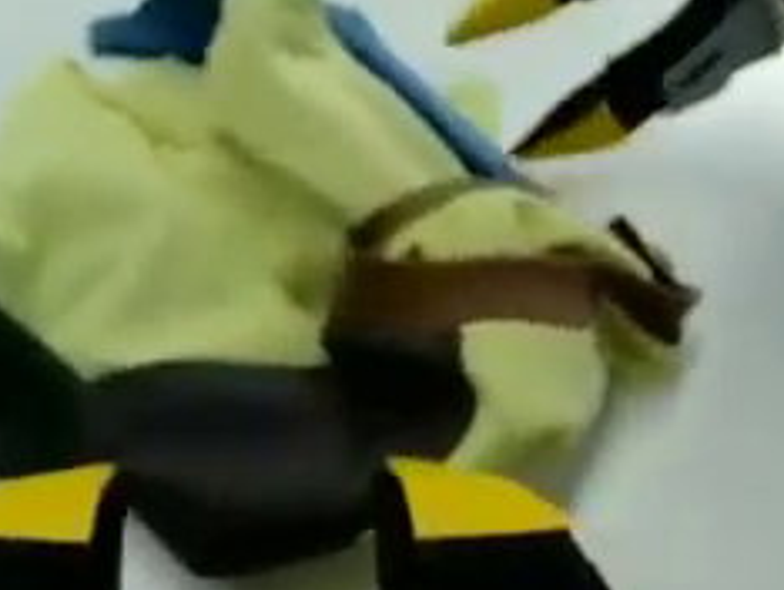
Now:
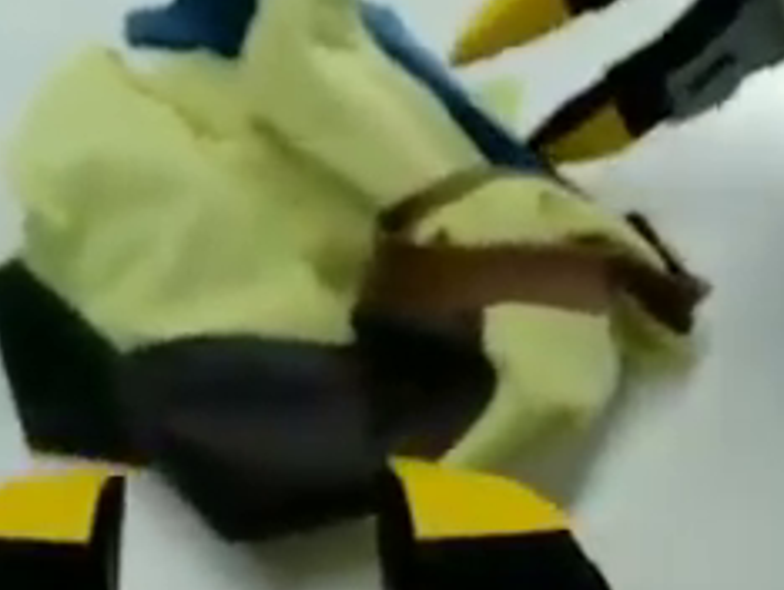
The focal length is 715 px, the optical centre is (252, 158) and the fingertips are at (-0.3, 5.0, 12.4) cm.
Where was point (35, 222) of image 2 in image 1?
out of view
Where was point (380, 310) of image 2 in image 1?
[353, 329]
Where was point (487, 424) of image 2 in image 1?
[471, 443]
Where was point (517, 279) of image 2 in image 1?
[495, 294]
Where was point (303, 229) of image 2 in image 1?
[271, 246]
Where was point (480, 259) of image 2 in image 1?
[455, 275]
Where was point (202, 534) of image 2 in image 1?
[173, 568]
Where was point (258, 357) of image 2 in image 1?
[225, 384]
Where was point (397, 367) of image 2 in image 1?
[372, 391]
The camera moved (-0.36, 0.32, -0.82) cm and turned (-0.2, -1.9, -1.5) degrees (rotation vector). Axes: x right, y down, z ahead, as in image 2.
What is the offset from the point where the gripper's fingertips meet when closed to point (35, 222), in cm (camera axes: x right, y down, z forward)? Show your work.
In image 1: out of view, so can't triangulate
Estimated depth ≈ 20.8 cm
Right of the camera ≈ -6.6 cm
Down from the camera ≈ 1.9 cm
Offset = (right, down, depth) − fingertips = (-6.6, 1.9, 20.8) − (-0.3, 5.0, 12.4) = (-6.3, -3.1, 8.4) cm
Would the fingertips close on that exact spot? no
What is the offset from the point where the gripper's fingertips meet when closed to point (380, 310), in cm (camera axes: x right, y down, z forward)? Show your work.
In image 1: (353, 329)
Lens distortion: small
With the camera's turn undone = (353, 329) rotated by (0.2, 1.9, 1.5) degrees = (373, 330)
Shift in y = 330 − 310 = 20 px
Pixels from centre = 330 − 158 = 172 px
Depth = (focal length × move down − pixels from centre × move ahead) ÷ shift = (715 × 0.32 − 172 × (-0.82)) ÷ 20 = (228.8 − (-141.04)) ÷ 20 = 369.84 ÷ 20 = 18.5 cm
Right of the camera = (x − centre x) × depth ÷ focal length = (380 − 252) × 18.5 ÷ 715 = 3.3 cm
Down from the camera = (y − centre y) × depth ÷ focal length = (310 − 158) × 18.5 ÷ 715 = 3.9 cm
Offset = (right, down, depth) − fingertips = (3.3, 3.9, 18.5) − (-0.3, 5.0, 12.4) = (3.6, -1.1, 6.1) cm
Would the fingertips close on that exact spot? no
